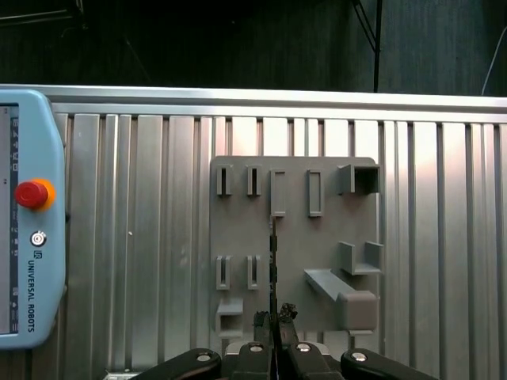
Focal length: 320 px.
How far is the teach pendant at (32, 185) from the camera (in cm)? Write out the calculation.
Real size: about 29.0 cm
Endpoints: (32, 90), (32, 347)
Size in pixels = 347 - 90 = 257 px
Distance from the camera = focal length * real size / size in pixels = 320 * 29.0 / 257 = 36.1 cm
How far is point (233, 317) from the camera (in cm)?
36.1
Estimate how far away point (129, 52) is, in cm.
122.8
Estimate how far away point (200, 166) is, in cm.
39.6
